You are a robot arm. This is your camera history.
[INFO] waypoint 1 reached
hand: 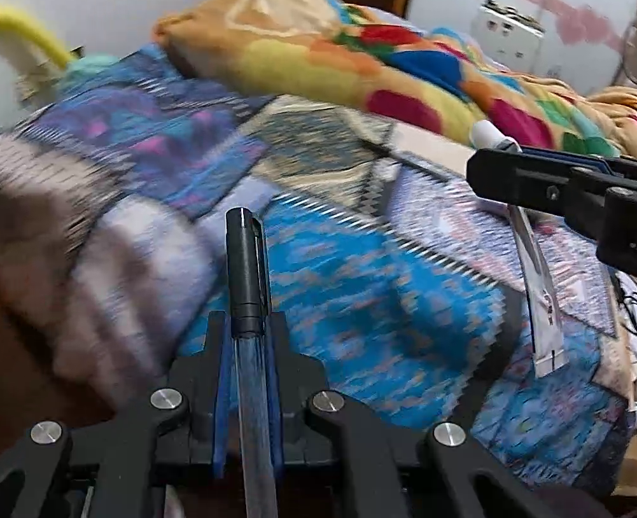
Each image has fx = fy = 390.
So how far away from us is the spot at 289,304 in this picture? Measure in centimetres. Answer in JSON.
{"result_cm": 32.1}
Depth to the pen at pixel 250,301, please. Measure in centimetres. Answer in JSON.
{"result_cm": 12.4}
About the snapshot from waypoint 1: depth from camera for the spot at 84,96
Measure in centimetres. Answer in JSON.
{"result_cm": 39.2}
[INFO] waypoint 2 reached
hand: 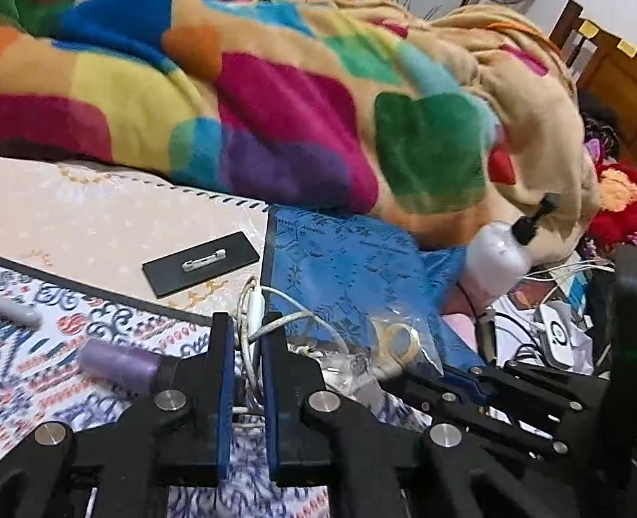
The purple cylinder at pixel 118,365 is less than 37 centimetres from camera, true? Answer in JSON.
{"result": true}
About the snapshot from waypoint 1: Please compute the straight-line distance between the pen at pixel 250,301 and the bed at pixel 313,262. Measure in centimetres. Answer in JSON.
{"result_cm": 21.8}
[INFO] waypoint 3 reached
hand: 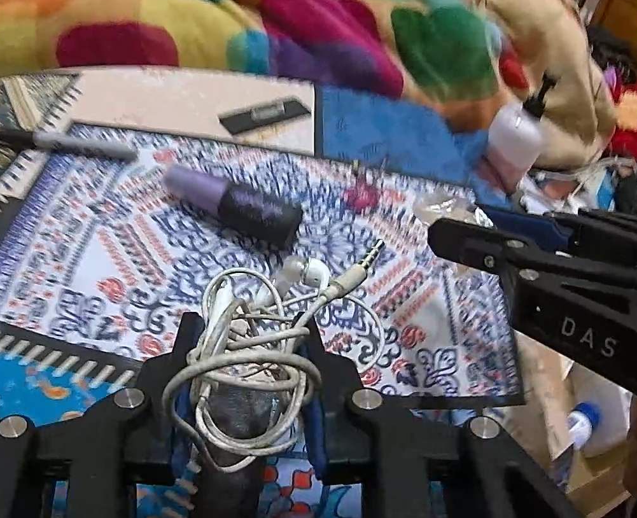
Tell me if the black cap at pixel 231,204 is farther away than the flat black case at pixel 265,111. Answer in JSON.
{"result": false}
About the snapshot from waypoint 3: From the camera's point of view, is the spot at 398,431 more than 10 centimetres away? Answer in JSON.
{"result": false}
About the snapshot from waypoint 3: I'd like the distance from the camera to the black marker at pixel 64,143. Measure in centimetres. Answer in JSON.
{"result_cm": 22.3}
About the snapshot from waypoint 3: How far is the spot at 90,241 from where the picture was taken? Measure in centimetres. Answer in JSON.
{"result_cm": 19.8}
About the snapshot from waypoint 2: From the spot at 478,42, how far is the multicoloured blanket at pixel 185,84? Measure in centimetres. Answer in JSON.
{"result_cm": 49.4}
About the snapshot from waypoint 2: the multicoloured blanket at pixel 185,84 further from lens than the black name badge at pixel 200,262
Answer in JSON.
{"result": true}
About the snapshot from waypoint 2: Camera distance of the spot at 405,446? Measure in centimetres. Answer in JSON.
{"result_cm": 7.4}
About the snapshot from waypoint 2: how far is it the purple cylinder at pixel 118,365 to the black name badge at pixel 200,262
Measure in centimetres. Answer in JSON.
{"result_cm": 9.0}
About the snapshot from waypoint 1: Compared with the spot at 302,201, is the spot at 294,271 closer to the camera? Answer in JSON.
{"result": true}
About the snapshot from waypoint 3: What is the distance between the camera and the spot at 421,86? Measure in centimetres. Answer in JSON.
{"result_cm": 41.1}
